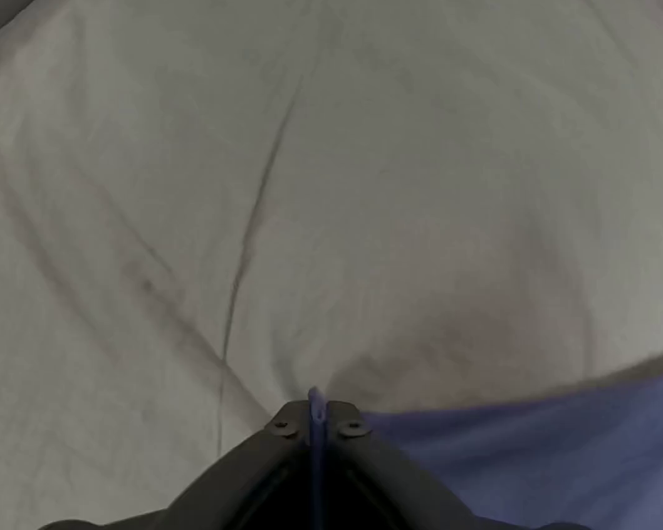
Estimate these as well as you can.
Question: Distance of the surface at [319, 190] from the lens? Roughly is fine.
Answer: 0.18 m

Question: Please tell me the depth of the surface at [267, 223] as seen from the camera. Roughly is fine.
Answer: 0.17 m

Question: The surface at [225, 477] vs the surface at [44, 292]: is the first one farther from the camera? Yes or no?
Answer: no

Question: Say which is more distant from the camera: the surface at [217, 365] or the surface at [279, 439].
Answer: the surface at [217, 365]

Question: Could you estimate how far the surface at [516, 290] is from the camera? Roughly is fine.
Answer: 0.16 m

